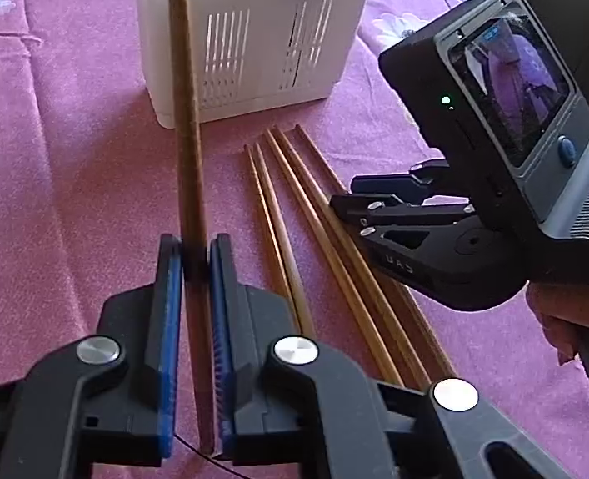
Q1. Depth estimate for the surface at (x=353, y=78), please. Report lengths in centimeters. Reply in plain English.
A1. The depth of the surface at (x=353, y=78) is 38.5 cm.

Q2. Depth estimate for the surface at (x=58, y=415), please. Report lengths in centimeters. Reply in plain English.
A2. The depth of the surface at (x=58, y=415) is 6.6 cm.

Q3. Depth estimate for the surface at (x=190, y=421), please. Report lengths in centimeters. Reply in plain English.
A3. The depth of the surface at (x=190, y=421) is 24.5 cm.

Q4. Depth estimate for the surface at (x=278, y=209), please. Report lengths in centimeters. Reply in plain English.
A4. The depth of the surface at (x=278, y=209) is 31.4 cm.

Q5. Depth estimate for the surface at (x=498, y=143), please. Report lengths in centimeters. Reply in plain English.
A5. The depth of the surface at (x=498, y=143) is 16.8 cm.

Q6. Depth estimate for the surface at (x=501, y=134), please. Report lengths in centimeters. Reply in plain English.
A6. The depth of the surface at (x=501, y=134) is 17.0 cm.

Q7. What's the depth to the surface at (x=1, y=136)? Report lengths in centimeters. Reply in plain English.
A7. Seen from the camera, the surface at (x=1, y=136) lies at a depth of 30.1 cm.

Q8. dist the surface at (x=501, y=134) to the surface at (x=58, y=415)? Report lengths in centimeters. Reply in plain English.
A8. The surface at (x=58, y=415) lies at a distance from the surface at (x=501, y=134) of about 16.1 cm.

